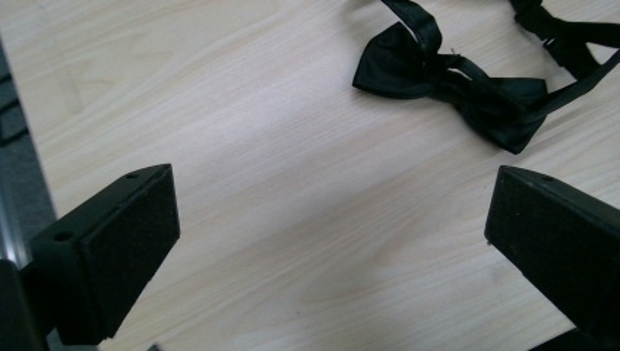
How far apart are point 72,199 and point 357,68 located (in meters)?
0.180

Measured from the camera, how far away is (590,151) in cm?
17.1

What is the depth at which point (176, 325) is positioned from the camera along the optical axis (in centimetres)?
16.8

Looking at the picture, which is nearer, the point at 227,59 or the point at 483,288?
the point at 483,288

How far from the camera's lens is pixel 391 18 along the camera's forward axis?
0.190 meters

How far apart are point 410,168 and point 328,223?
54 mm

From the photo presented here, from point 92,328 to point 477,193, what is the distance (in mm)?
173

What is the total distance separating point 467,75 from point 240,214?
0.459 ft

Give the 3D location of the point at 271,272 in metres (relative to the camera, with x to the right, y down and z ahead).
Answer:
(-0.021, 0.052, 0.169)

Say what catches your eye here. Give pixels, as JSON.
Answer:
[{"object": "bow tie", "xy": [468, 88]}]

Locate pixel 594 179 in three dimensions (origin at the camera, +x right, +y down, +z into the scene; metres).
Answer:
(0.152, 0.002, 0.168)

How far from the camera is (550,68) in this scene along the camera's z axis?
179 mm

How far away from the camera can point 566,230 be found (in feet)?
0.225

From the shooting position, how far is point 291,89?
0.186 metres

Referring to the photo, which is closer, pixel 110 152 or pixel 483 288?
pixel 483 288

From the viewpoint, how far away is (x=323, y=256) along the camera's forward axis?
16.9cm

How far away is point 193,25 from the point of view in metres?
0.197
